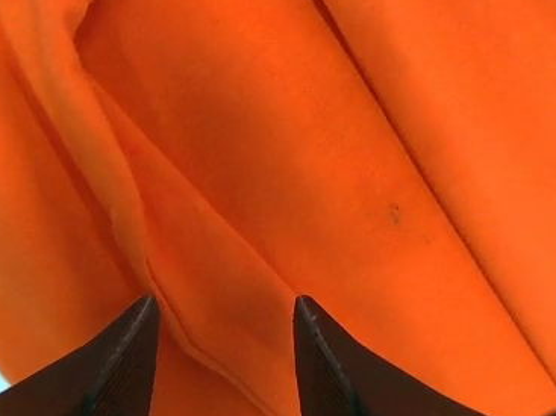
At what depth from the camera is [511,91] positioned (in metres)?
0.162

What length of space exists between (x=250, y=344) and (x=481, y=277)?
0.224ft

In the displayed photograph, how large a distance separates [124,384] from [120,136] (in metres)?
0.072

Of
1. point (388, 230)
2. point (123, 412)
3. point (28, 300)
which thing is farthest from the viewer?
point (388, 230)

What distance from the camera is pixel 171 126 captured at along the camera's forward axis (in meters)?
0.153

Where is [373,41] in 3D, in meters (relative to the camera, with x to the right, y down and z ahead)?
(0.024, -0.042, 0.155)

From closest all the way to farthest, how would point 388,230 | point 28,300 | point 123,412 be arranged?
point 123,412, point 28,300, point 388,230

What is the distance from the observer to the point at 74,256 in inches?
5.81

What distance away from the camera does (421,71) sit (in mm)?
158

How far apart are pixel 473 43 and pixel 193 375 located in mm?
117

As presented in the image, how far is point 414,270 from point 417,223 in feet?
0.043

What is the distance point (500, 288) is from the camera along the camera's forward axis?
6.83 inches

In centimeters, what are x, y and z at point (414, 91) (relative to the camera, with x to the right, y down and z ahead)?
(3.5, -3.0, 15.9)

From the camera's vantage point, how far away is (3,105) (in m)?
0.138

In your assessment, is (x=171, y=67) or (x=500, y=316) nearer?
(x=171, y=67)

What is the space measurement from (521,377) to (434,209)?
5.8 cm

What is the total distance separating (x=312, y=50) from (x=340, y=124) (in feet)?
0.067

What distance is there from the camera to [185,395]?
165 millimetres

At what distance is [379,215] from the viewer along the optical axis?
0.544 feet

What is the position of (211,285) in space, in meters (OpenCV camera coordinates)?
(-0.018, 0.021, 0.157)

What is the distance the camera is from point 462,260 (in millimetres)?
172

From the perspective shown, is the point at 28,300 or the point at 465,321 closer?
the point at 28,300
